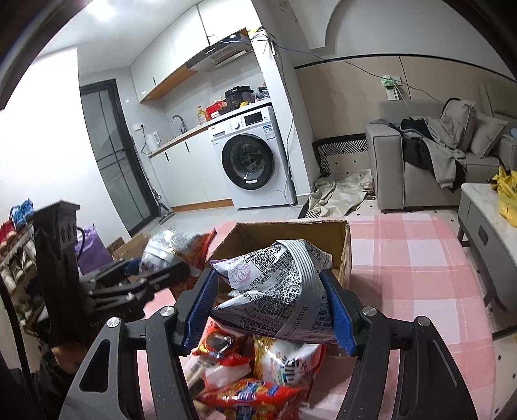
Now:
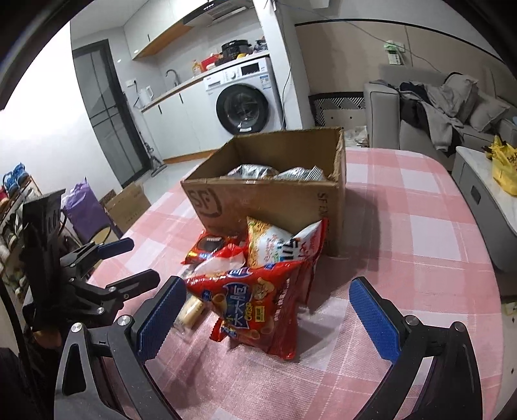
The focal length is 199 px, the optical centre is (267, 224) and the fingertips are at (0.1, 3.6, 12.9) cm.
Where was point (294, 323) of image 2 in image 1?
[295, 418]
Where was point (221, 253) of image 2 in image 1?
[229, 362]
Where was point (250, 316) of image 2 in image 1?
out of view
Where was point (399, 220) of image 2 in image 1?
[402, 309]
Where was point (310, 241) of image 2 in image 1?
[310, 360]
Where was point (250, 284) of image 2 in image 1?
[255, 405]
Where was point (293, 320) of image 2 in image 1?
[295, 415]
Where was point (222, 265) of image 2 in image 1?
[230, 373]
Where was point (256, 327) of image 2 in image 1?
out of view
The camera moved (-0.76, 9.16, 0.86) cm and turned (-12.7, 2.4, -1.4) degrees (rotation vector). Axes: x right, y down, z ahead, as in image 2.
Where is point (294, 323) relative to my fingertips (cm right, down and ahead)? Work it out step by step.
Match in image 1: (295, 418)
Lens distortion: too large to triangulate
Depth by eye: about 19.5 cm
Right of the camera: about 2.9 cm
Down from the camera: about 10.8 cm
Offset = (right, down, depth) - fingertips = (2.9, 10.8, 19.5) - (0.1, 3.6, 12.9) = (2.8, 7.2, 6.6) cm
Would closing now pinch that exact spot? no
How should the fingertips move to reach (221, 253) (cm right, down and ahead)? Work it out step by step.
Match in image 1: (229, 362)
Lens distortion: too large to triangulate
Depth by eye: about 22.7 cm
Right of the camera: about -5.4 cm
Down from the camera: about 3.4 cm
Offset = (right, down, depth) - fingertips = (-5.4, 3.4, 22.7) - (0.1, 3.6, 12.9) = (-5.5, -0.2, 9.8) cm
Would closing now pinch that exact spot? no
